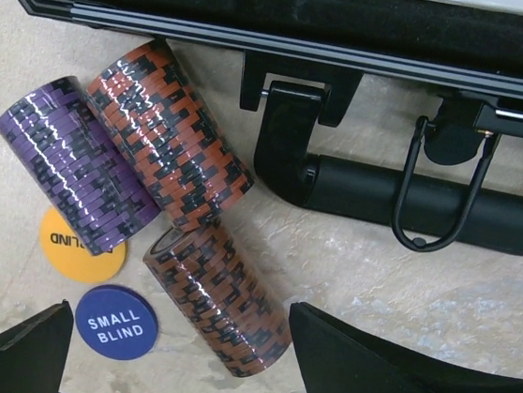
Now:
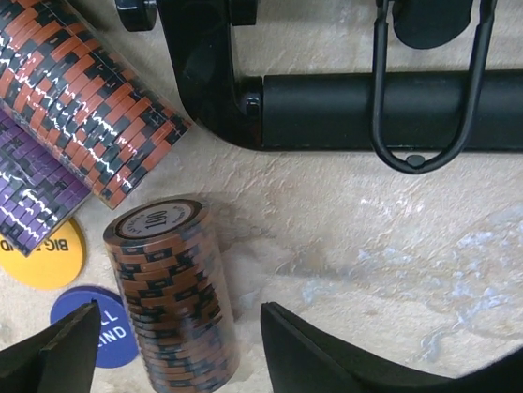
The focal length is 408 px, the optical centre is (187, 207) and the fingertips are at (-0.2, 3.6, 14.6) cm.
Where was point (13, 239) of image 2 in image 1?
[90, 240]
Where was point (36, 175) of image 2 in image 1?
[123, 193]
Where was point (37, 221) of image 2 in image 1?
[116, 230]
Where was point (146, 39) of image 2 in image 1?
[229, 100]
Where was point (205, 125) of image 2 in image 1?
[264, 180]
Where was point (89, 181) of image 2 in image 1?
[171, 208]
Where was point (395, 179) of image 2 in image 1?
[395, 248]
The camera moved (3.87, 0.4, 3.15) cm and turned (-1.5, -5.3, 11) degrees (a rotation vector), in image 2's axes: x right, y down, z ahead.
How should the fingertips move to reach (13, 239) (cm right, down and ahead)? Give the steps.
In image 1: (90, 240)
Lens distortion: small
Without the rotation = (90, 240) rotated by (1.5, 5.3, -11) degrees = (136, 243)
Parallax in x = 136 - 13 = 123 px
Pixels from centre = 136 - 187 = -51 px
Depth = (focal length * move right - pixels from centre * move ahead) / parallax = (408 * 3.87 - (-51) * 3.15) / 123 = (1578.96 - (-160.65)) / 123 = 1739.61 / 123 = 14.1 cm
Right of the camera = (x - centre x) * depth / focal length = (13 - 187) * 14.1 / 408 = -6.0 cm
Down from the camera = (y - centre y) * depth / focal length = (239 - 207) * 14.1 / 408 = 1.1 cm
Offset = (right, down, depth) - fingertips = (-6.0, 1.1, 14.1) - (-0.2, 3.6, 14.6) = (-5.8, -2.5, -0.5) cm
Between the fingers? no
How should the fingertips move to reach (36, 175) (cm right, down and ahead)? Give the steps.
In image 1: (123, 193)
Lens distortion: small
Without the rotation = (123, 193) rotated by (1.5, 5.3, -11) degrees = (158, 191)
Parallax in x = 158 - 36 = 122 px
Pixels from centre = 158 - 187 = -29 px
Depth = (focal length * move right - pixels from centre * move ahead) / parallax = (408 * 3.87 - (-29) * 3.15) / 122 = (1578.96 - (-91.35)) / 122 = 1670.31 / 122 = 13.7 cm
Right of the camera = (x - centre x) * depth / focal length = (36 - 187) * 13.7 / 408 = -5.1 cm
Down from the camera = (y - centre y) * depth / focal length = (175 - 207) * 13.7 / 408 = -1.1 cm
Offset = (right, down, depth) - fingertips = (-5.1, -1.1, 13.7) - (-0.2, 3.6, 14.6) = (-4.9, -4.7, -0.9) cm
Between the fingers? no
